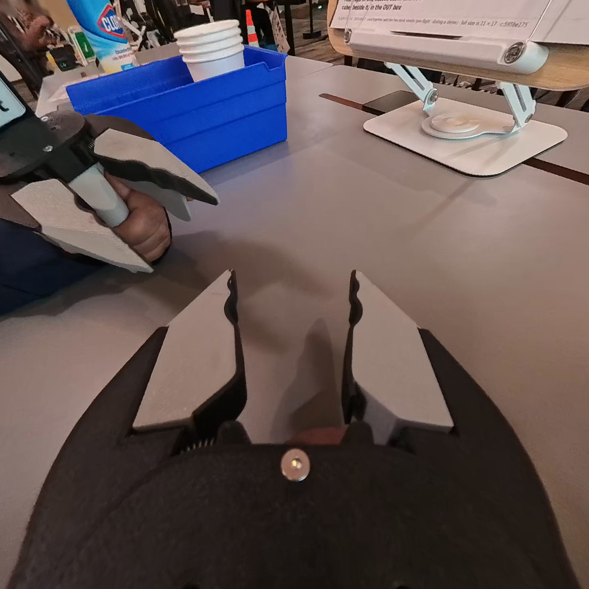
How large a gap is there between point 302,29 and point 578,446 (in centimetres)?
685.9

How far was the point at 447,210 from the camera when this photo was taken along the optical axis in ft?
0.853

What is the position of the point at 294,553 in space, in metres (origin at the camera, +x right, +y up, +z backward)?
(0.000, -0.041, -0.039)

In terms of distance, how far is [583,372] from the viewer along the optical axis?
0.505 feet

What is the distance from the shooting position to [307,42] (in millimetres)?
4412

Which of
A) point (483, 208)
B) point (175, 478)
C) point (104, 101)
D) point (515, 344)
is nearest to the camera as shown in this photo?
point (175, 478)

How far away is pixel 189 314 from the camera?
96 mm

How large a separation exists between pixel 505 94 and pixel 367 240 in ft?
0.684

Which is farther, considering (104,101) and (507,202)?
(104,101)

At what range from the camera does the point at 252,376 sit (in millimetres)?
178

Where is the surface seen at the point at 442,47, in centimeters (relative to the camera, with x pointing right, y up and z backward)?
(13.3, 22.2, -22.2)

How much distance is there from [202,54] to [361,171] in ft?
0.856

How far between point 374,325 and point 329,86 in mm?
669

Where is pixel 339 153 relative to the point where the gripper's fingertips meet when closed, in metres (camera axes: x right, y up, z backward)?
(0.067, 0.192, -0.210)

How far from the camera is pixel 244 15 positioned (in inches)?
102.70

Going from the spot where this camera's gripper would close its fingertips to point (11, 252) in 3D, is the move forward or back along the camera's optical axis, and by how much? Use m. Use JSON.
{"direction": "forward", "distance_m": 0.061}

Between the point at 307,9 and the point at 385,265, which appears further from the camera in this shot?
the point at 307,9

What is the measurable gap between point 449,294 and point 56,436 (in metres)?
0.305

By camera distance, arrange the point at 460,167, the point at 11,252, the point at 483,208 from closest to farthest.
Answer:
the point at 11,252
the point at 483,208
the point at 460,167

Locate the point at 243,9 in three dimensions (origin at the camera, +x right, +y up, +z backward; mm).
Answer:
(-538, 2981, -2586)

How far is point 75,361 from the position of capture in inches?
8.02

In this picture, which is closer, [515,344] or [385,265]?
[515,344]

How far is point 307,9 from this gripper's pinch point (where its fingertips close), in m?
7.509

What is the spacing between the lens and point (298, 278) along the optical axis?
0.229 meters

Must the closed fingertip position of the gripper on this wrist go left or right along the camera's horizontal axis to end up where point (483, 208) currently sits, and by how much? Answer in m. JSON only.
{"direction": "right", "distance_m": 0.195}

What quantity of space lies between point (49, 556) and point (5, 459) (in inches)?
8.11

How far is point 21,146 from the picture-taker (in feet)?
0.533
